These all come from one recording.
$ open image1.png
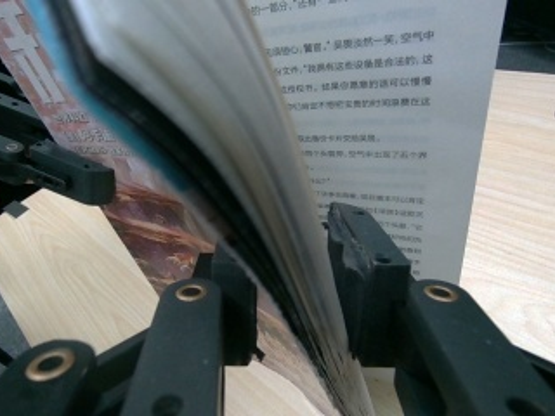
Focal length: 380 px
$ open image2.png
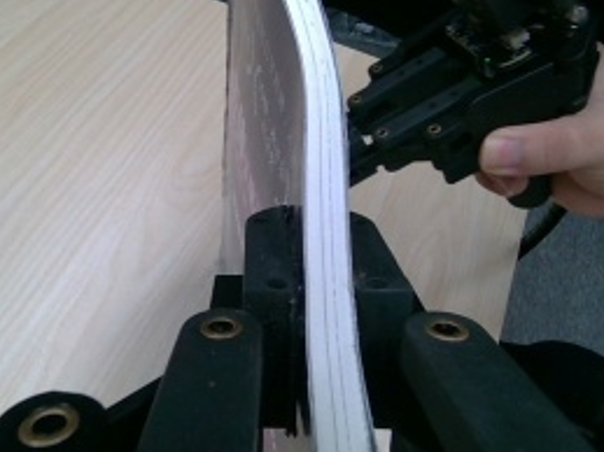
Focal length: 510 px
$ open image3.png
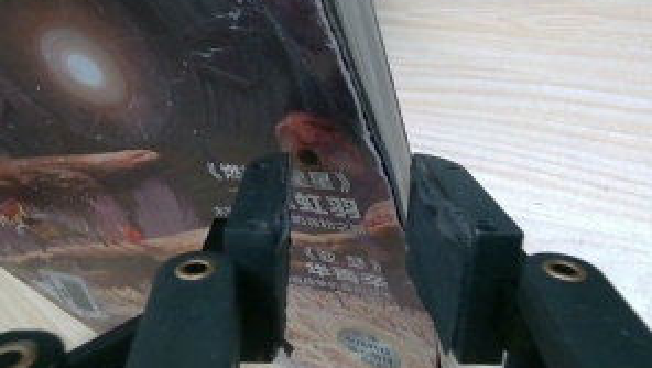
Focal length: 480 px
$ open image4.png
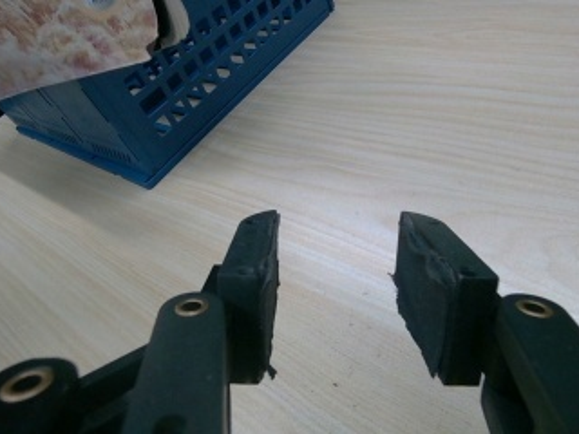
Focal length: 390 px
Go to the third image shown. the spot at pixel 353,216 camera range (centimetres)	9.8
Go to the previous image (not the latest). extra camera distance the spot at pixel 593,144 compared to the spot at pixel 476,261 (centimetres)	17.2
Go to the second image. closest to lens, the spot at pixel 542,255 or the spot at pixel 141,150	spot at pixel 141,150
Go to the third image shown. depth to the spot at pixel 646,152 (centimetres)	23.2
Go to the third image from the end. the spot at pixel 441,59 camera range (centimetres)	23.7
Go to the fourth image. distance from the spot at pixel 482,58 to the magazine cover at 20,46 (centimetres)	28.2
